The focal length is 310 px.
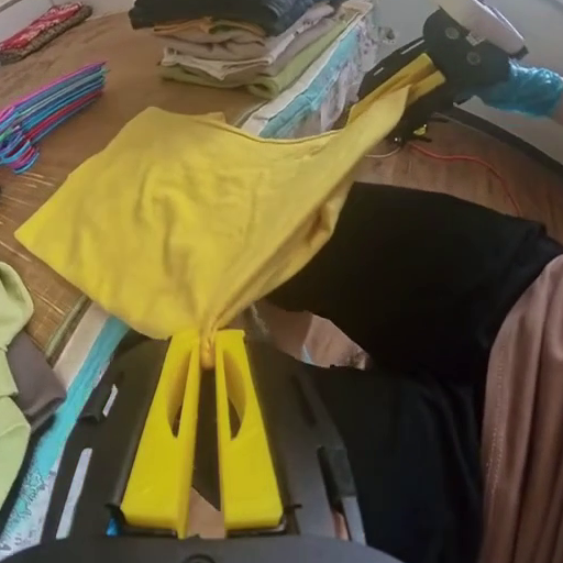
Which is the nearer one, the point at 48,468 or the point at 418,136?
the point at 48,468

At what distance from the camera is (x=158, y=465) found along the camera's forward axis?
0.061 m

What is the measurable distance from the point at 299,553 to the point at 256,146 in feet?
1.579

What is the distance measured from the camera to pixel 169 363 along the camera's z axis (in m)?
0.093

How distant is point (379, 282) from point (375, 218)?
69mm

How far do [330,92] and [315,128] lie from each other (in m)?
0.136

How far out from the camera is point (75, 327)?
1.023 feet

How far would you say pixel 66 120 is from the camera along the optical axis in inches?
23.14

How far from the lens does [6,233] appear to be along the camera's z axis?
0.397 meters

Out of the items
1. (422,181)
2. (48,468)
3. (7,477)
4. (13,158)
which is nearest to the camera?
(7,477)

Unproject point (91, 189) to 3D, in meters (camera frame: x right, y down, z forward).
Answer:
(-0.285, -0.153, 0.415)

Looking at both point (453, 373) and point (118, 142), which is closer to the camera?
point (453, 373)

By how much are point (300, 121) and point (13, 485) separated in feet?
2.611

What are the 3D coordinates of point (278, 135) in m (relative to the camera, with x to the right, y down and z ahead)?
(0.004, -0.274, 0.562)

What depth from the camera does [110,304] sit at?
1.024ft

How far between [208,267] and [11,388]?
0.853 feet

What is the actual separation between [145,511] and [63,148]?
710 mm

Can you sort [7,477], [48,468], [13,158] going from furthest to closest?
[13,158] → [48,468] → [7,477]

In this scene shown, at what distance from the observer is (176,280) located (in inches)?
12.83

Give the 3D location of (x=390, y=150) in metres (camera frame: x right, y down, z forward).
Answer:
(0.516, -0.602, 1.360)

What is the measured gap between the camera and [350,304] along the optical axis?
346mm

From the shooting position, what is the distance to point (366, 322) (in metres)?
0.336

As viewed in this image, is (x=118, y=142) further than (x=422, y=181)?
No
